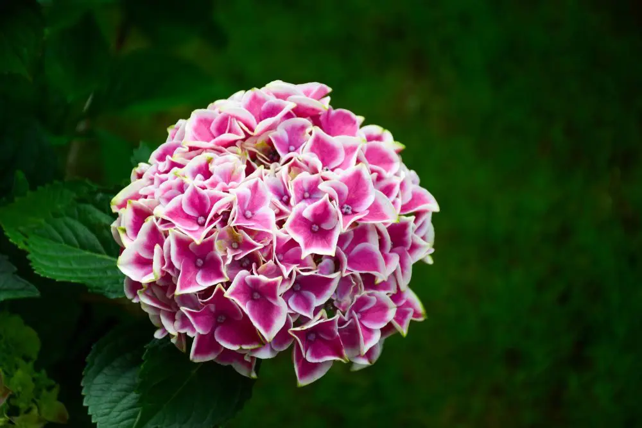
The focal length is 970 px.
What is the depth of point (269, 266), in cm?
49.0
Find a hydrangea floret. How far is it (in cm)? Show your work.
Location: (276, 232)
Endpoints: (117, 219), (433, 248)
Apparent size = √((433 − 117)² + (248 − 219)²) = 317 px
Physical size ≈ 16.5 cm
Distance from the camera = focal length × physical size ÷ apparent size = 970 × 16.5 ÷ 317 = 50.5 cm
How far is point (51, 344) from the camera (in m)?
0.626
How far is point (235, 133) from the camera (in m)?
0.532
